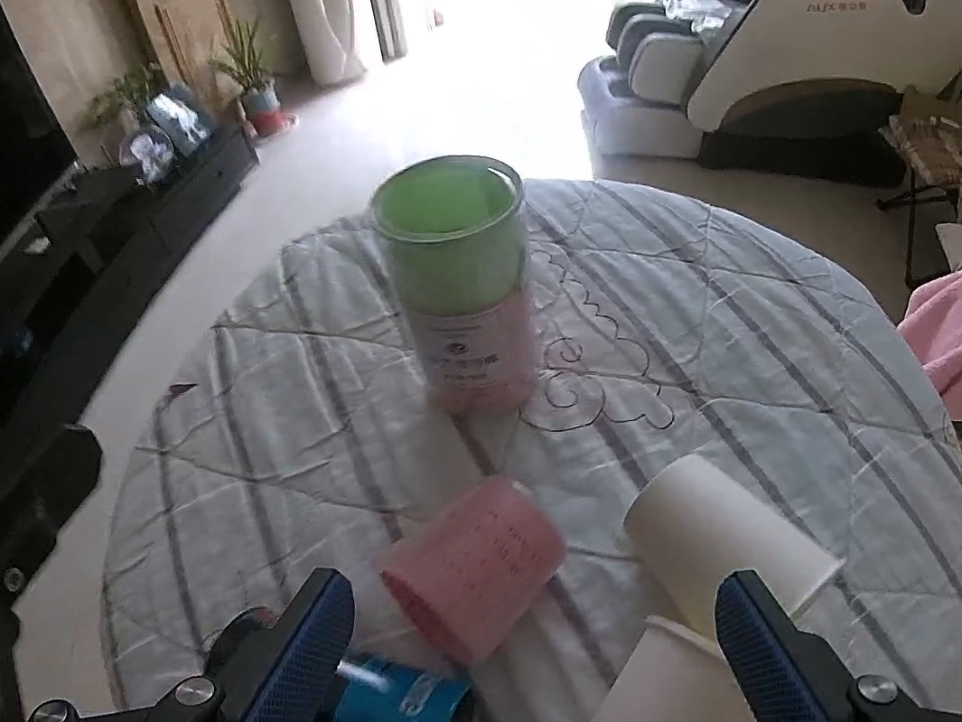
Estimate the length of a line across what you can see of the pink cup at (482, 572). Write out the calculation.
Actual span ≈ 5.6 cm
Edges: (438, 513), (517, 620)
Span in pixels = √((517 - 438)² + (620 - 513)²) = 133 px
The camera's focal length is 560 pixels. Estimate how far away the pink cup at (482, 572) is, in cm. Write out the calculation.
Distance = focal length · actual span / span in pixels = 560 · 5.6 / 133 = 23.6 cm
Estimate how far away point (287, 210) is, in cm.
158.5
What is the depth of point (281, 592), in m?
0.265
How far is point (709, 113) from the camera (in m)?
1.371
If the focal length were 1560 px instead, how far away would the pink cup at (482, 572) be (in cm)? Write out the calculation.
Distance = focal length · actual span / span in pixels = 1560 · 5.6 / 133 = 65.7 cm
